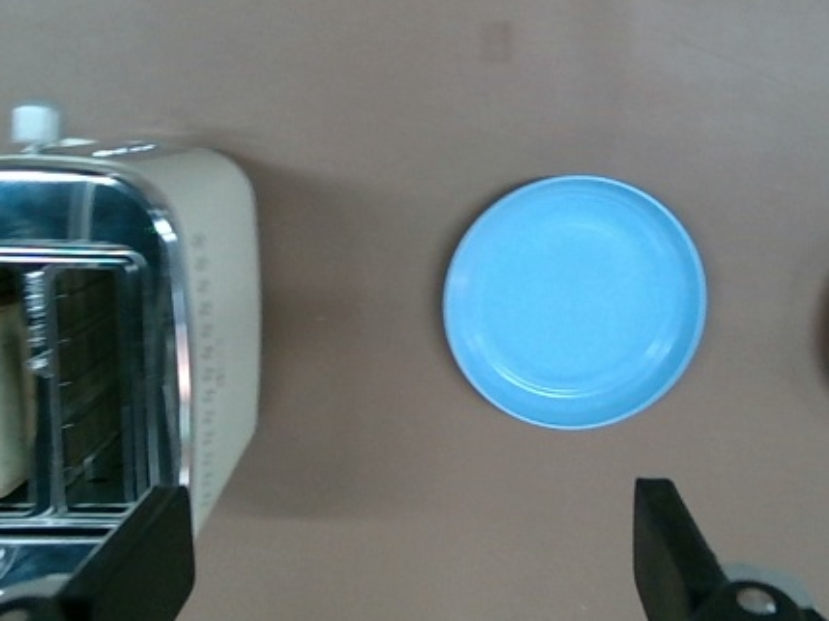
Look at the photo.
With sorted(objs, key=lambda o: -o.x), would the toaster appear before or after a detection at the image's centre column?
after
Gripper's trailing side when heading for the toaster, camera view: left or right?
right
